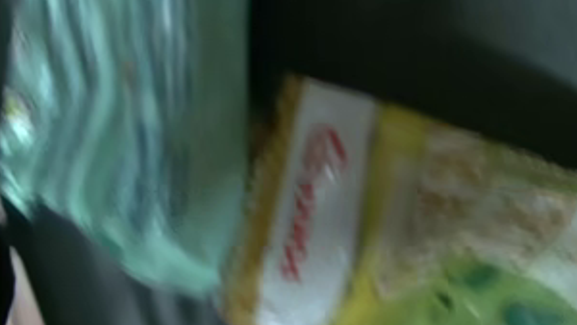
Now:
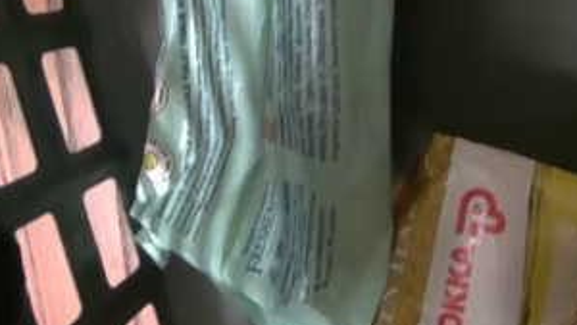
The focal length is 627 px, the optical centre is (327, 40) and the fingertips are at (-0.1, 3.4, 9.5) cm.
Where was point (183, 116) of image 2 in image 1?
[45, 66]
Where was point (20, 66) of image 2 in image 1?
out of view
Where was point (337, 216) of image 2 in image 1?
[191, 156]
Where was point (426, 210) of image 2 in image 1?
[277, 149]
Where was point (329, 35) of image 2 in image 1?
out of view
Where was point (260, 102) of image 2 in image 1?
[119, 49]
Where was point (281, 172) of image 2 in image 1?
[139, 116]
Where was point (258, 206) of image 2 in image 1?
[119, 150]
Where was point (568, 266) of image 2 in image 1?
[400, 194]
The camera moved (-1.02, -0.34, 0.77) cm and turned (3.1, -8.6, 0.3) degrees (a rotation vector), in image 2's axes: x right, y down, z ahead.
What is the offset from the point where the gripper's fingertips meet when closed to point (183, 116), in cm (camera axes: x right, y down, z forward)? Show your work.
In image 1: (45, 66)
Lens distortion: small
With the camera's turn undone = (45, 66) rotated by (-3.1, 8.6, -0.3) degrees = (151, 99)
Parallax in x = 151 - 183 = -32 px
Pixels from centre = 151 - 327 = -176 px
Depth = (focal length * move right - pixels from centre * move ahead) / parallax = (627 * (-1.02) - (-176) * 0.77) / (-32) = (-639.54 - (-135.52)) / (-32) = -504.02 / (-32) = 15.8 cm
Right of the camera = (x - centre x) * depth / focal length = (183 - 327) * 15.8 / 627 = -3.6 cm
Down from the camera = (y - centre y) * depth / focal length = (116 - 40) * 15.8 / 627 = 1.9 cm
From the fingertips = (right, down, depth) - fingertips = (-3.6, 1.9, 15.8) - (-0.1, 3.4, 9.5) = (-3.5, -1.5, 6.3) cm
Between the fingers? no
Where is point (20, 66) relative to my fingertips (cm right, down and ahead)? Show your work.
In image 1: out of view, so can't triangulate
Depth ~ 14.4 cm
Right of the camera = (x - centre x) * depth / focal length = (20 - 327) * 14.4 / 627 = -7.1 cm
Down from the camera = (y - centre y) * depth / focal length = (66 - 40) * 14.4 / 627 = 0.6 cm
From the fingertips = (right, down, depth) - fingertips = (-7.1, 0.6, 14.4) - (-0.1, 3.4, 9.5) = (-7.0, -2.8, 4.9) cm
Between the fingers? no
